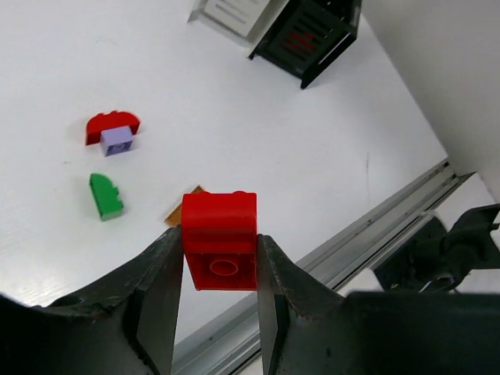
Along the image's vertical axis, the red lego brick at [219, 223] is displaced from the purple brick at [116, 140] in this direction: down.
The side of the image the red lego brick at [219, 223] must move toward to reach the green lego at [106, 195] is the left.
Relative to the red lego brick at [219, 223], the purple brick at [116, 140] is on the left in the image.
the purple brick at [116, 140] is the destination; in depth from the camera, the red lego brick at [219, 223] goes farther
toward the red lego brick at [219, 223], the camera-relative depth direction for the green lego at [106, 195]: closer
